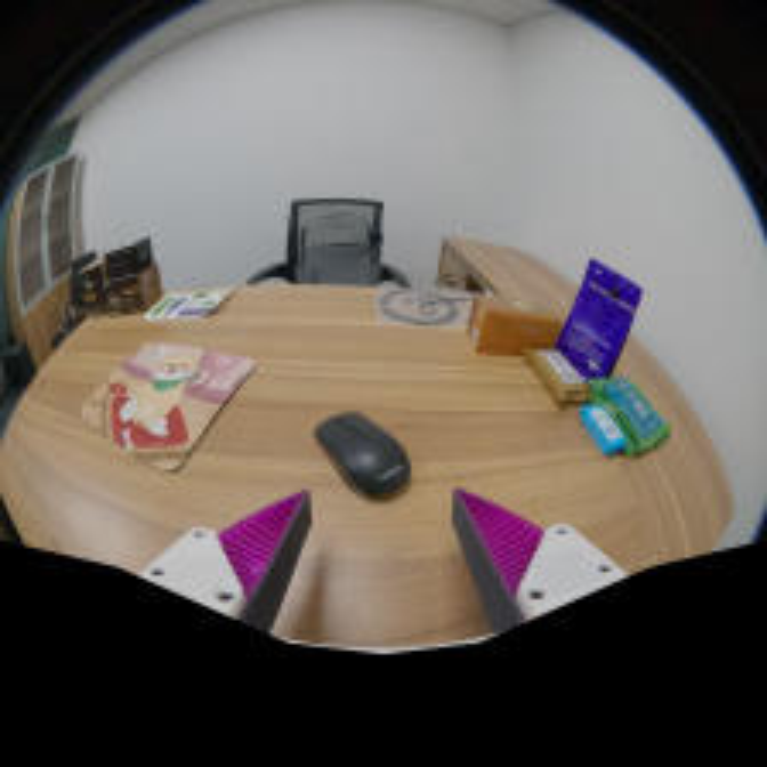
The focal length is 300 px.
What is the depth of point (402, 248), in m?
1.643
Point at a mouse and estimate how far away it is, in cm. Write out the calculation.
Position in the image: (364, 457)
Edges: (340, 468), (389, 436)
Apparent size = √((389 − 340)² + (468 − 436)²) = 59 px
Real size ≈ 5.4 cm
Depth = focal length × real size / apparent size = 300 × 5.4 / 59 = 27.5 cm
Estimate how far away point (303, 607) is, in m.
0.170
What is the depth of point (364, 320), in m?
0.518
